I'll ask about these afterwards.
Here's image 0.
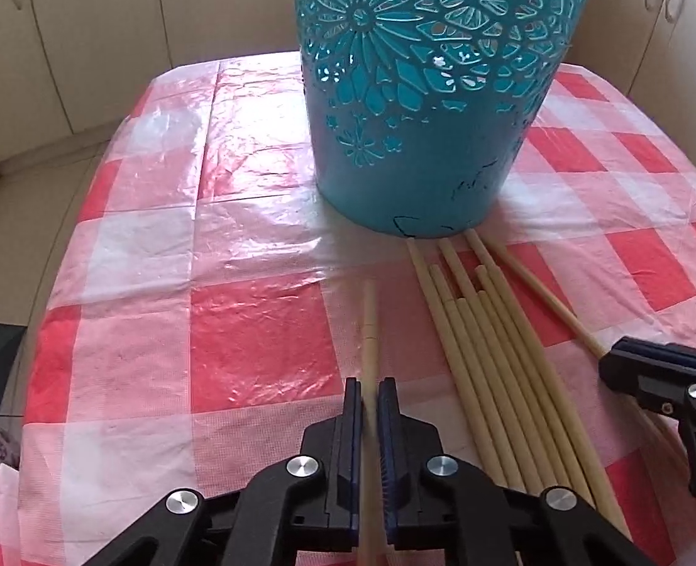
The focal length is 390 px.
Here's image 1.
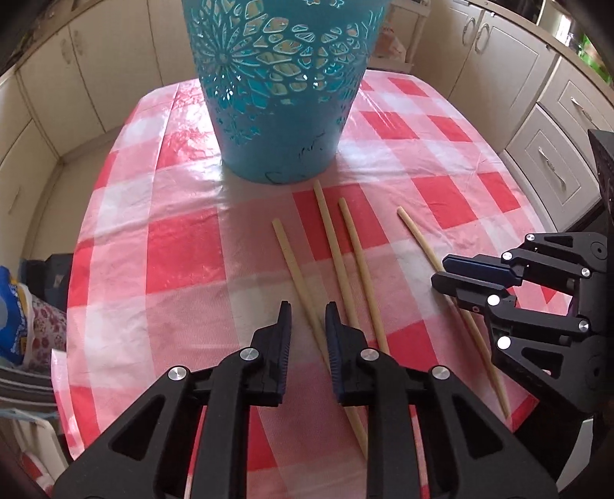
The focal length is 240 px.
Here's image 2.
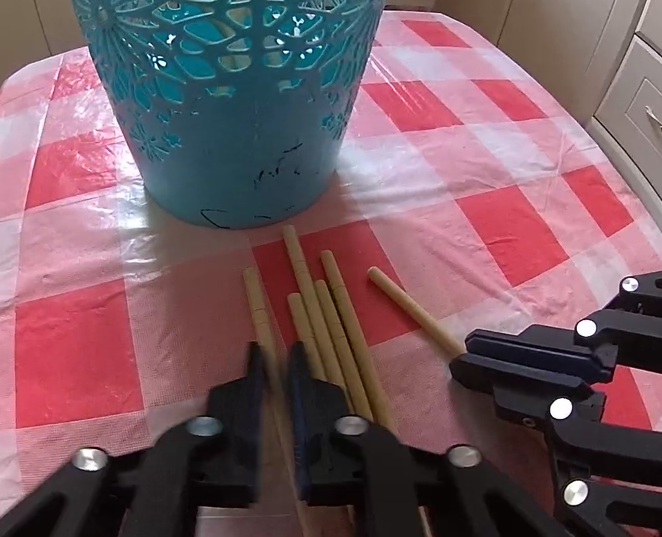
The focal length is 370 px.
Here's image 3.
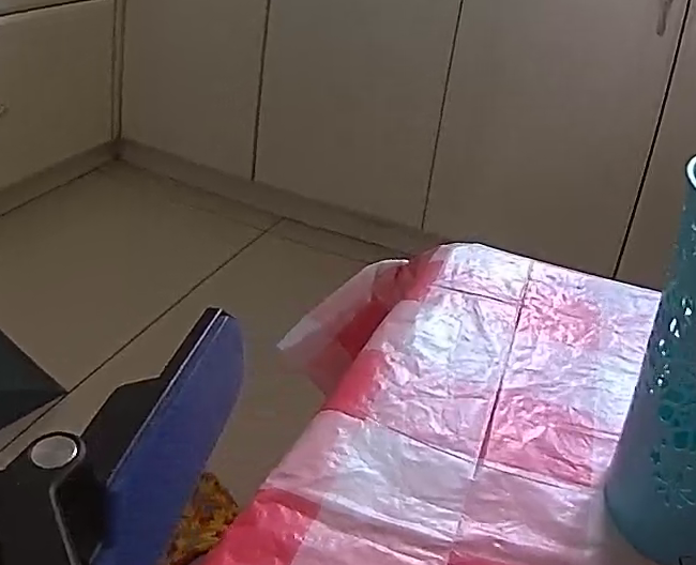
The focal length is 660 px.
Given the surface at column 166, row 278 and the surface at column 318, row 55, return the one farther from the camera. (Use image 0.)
The surface at column 166, row 278
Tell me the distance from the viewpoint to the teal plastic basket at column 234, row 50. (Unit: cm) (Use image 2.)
8.2 centimeters
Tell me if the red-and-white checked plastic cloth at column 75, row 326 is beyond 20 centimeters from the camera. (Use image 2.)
No
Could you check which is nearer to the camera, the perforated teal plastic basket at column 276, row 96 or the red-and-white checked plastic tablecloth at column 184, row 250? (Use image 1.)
The perforated teal plastic basket
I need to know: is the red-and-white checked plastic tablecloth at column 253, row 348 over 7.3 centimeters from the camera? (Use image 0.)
Yes
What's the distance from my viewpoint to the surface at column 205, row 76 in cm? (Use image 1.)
10.2 centimeters
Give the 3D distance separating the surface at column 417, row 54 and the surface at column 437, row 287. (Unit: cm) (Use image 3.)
78.4 centimeters
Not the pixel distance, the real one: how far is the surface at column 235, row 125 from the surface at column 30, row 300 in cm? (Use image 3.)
55.3 centimeters
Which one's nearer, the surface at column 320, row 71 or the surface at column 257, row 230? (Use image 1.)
The surface at column 320, row 71
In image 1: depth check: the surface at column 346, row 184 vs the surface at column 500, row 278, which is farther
The surface at column 346, row 184
